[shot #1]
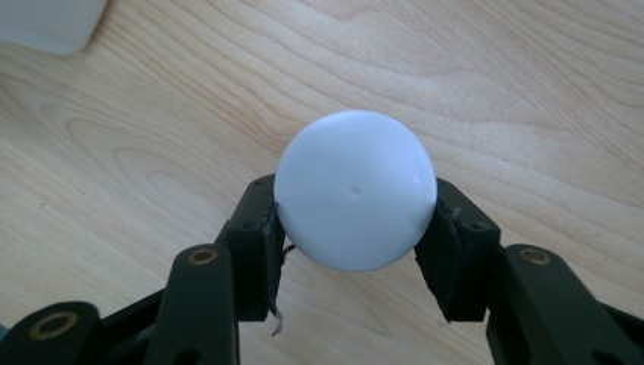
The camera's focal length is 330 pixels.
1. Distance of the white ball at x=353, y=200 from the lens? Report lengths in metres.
0.083
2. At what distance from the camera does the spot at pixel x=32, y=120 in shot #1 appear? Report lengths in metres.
0.173
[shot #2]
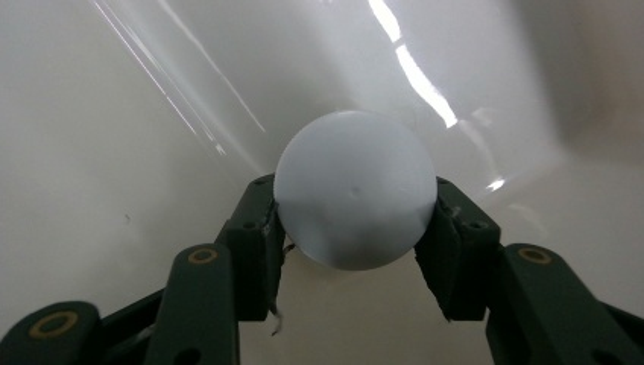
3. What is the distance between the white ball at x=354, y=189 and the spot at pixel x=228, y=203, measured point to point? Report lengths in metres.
0.084
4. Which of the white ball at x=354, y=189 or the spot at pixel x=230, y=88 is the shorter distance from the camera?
white ball at x=354, y=189
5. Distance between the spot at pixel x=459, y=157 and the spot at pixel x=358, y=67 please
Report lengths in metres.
0.058
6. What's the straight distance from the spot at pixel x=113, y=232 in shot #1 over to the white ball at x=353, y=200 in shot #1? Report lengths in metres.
0.155
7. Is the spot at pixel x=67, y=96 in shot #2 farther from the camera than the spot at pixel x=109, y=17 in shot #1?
no
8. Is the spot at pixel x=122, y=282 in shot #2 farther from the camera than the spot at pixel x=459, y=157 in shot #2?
yes
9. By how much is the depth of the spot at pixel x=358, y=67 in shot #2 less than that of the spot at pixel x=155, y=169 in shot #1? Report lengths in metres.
0.040
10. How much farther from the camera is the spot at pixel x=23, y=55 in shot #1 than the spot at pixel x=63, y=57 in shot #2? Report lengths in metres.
0.039
